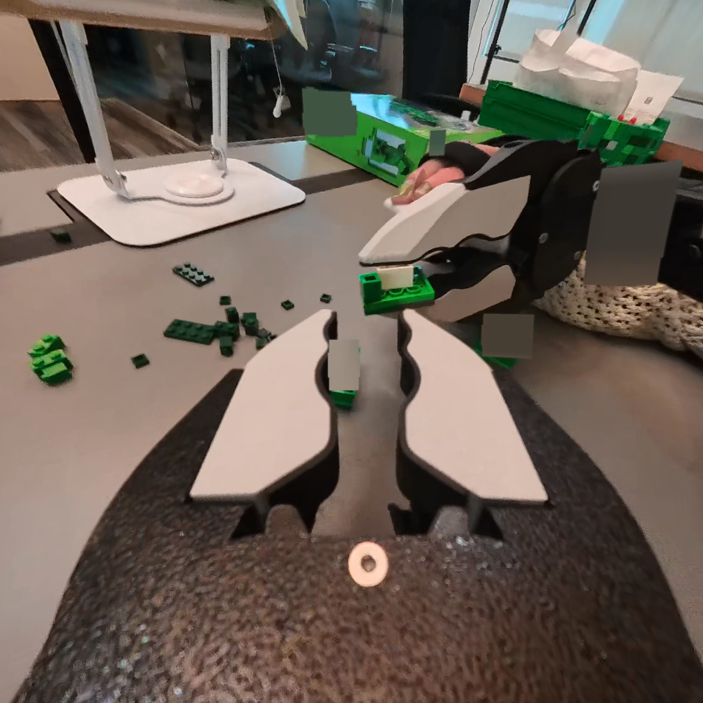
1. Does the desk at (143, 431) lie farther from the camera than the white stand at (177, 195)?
no
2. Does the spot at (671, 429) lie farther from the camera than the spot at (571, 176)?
yes
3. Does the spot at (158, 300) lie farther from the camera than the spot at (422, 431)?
yes
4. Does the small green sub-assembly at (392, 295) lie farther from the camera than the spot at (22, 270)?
no
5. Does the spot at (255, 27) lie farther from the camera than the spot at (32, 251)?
yes
